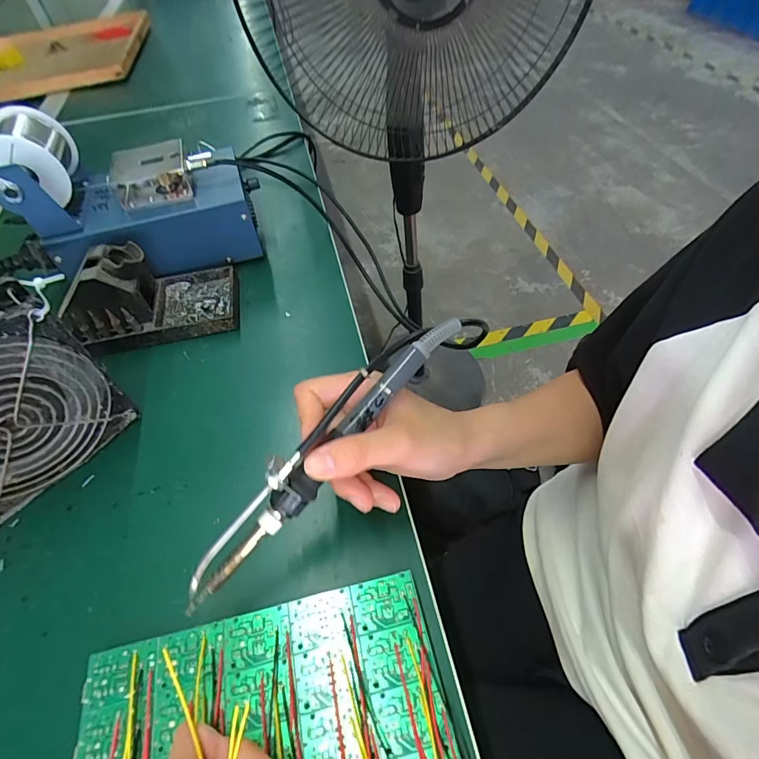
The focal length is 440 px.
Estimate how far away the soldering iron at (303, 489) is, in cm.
24.3
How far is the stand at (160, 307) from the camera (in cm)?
38.3
